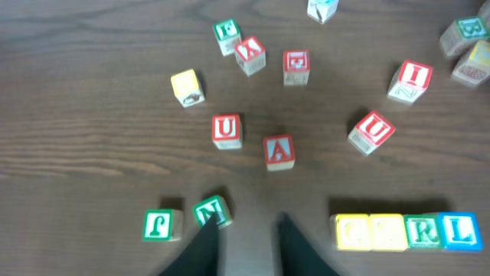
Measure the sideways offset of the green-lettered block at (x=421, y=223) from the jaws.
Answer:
right 6.2 inches
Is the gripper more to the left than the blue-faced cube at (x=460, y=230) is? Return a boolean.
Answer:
true
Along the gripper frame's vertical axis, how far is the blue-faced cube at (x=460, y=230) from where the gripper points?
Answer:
down 3.8 inches
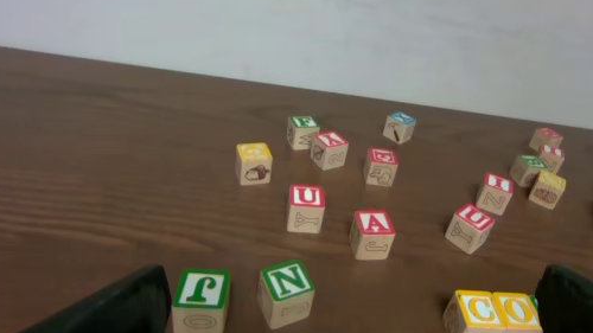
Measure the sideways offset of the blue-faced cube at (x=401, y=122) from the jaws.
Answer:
right 2.6 inches
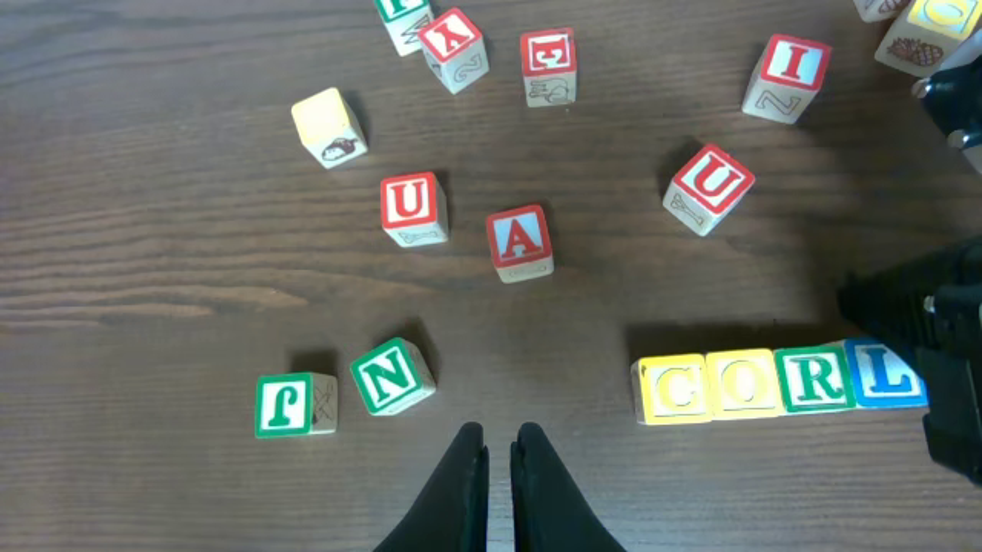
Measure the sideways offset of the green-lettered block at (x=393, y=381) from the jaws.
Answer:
left 1.9 inches
